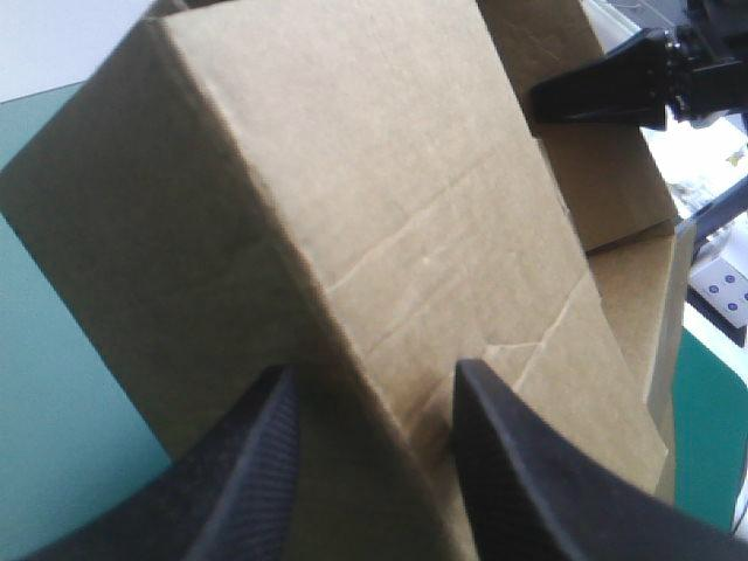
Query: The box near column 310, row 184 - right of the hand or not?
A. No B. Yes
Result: A
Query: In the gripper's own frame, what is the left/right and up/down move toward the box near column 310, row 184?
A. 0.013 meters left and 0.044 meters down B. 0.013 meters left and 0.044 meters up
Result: B
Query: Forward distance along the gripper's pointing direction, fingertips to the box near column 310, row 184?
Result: 0.012 meters
